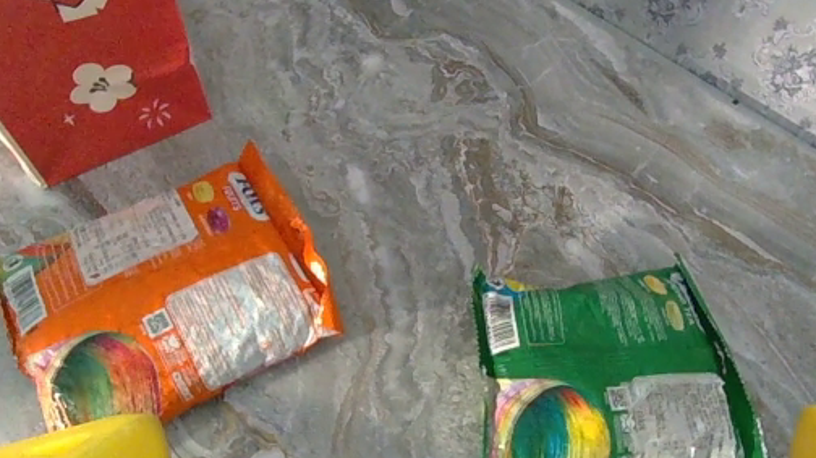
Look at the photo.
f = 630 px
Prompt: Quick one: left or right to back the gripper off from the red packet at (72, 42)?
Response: right

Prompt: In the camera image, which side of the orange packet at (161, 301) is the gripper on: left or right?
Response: right

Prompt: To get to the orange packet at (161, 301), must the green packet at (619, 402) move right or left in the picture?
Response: left

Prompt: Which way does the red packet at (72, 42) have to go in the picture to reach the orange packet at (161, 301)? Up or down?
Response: down

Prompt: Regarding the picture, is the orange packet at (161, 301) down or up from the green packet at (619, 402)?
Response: up

